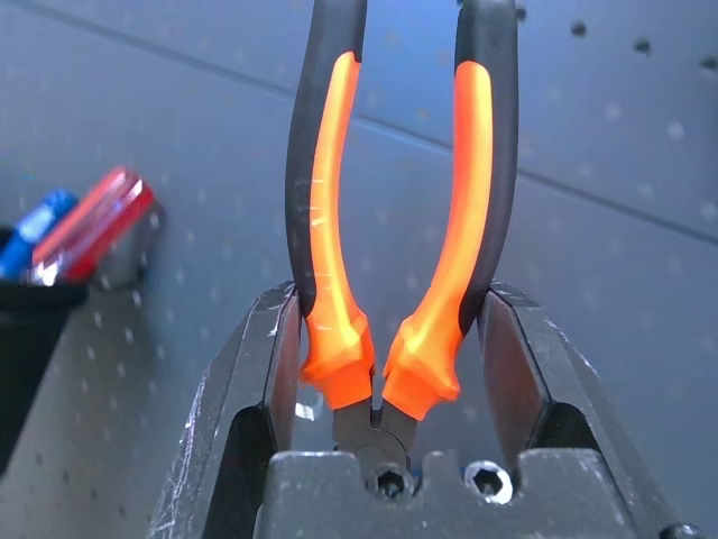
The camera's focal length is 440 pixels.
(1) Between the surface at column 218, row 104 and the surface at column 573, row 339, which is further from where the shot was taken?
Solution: The surface at column 218, row 104.
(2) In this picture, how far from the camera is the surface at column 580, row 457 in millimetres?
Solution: About 68mm.
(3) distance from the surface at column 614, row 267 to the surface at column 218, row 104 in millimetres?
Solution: About 207mm.
